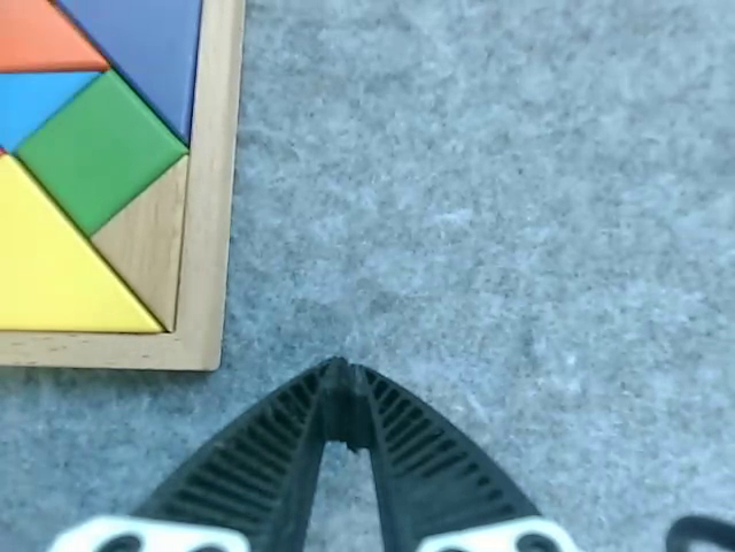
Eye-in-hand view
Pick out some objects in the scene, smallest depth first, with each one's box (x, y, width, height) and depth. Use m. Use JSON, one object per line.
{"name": "yellow triangle block", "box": [0, 155, 162, 179], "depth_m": 0.137}
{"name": "natural wood triangle block", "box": [92, 156, 96, 175], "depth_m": 0.138}
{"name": "green square block", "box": [17, 70, 170, 166], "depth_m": 0.142}
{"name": "wooden puzzle tray", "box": [0, 0, 245, 370], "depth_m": 0.143}
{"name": "light blue block", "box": [0, 72, 99, 81], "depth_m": 0.145}
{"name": "dark blue block", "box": [59, 0, 143, 144], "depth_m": 0.147}
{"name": "orange block", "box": [0, 0, 109, 72], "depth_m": 0.149}

